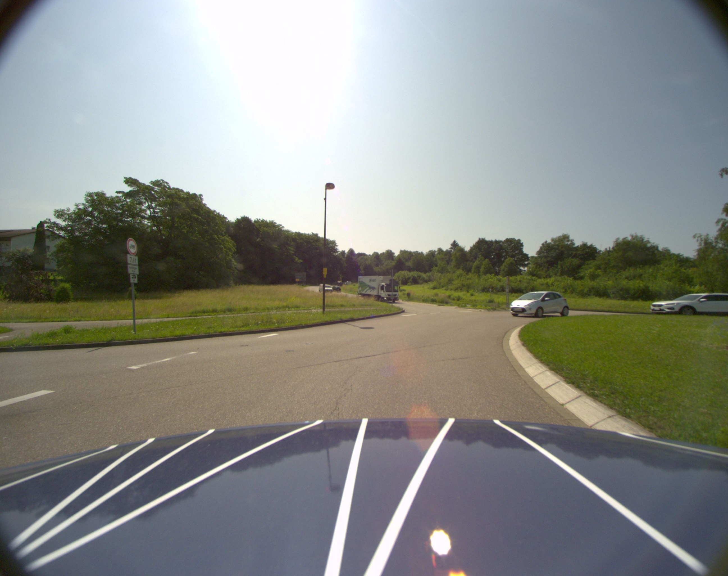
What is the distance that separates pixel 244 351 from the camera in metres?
7.31

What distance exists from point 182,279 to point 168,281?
4563 millimetres

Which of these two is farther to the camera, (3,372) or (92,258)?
(92,258)

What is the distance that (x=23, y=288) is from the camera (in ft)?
92.6

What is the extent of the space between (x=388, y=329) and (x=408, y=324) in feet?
5.63

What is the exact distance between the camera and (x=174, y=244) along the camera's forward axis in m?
44.5

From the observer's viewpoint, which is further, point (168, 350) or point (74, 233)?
point (74, 233)

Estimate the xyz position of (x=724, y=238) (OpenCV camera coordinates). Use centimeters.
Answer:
(3851, -556, 2740)

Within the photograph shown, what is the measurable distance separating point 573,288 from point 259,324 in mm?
45971

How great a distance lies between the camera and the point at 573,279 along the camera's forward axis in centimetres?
4120

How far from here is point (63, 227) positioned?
1454 inches

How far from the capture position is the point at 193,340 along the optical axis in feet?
28.1

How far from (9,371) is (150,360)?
8.42 feet

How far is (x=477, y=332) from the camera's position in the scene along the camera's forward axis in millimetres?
9575

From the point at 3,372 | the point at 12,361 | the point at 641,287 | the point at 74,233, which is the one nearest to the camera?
the point at 3,372

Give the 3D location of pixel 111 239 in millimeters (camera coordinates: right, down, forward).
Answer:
(-41909, -8465, 42196)

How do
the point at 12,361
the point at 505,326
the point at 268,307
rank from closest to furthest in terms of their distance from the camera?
1. the point at 12,361
2. the point at 505,326
3. the point at 268,307

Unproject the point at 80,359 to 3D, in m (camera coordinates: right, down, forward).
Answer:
(-7.43, 1.77, 6.67)

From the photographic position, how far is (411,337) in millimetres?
9089

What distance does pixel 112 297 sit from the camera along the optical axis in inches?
1374

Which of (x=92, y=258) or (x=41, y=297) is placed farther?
(x=92, y=258)

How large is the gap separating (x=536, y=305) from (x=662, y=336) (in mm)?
7514

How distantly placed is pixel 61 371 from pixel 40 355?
2.79 metres
